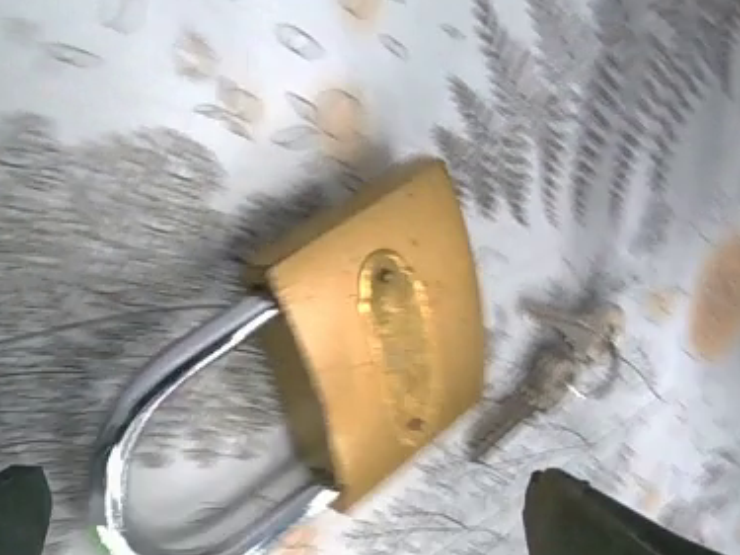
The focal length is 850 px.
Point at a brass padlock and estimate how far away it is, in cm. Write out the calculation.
Location: (360, 303)
Edge pixels: (105, 546), (469, 243)
Apparent span = √((469 - 105)² + (546 - 243)²) = 474 px
True span ≈ 10.1 cm
Depth = focal length · true span / apparent span = 850 · 10.1 / 474 = 18.1 cm
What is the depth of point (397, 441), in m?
0.20
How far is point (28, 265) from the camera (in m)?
0.15
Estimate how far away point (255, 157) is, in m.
0.17
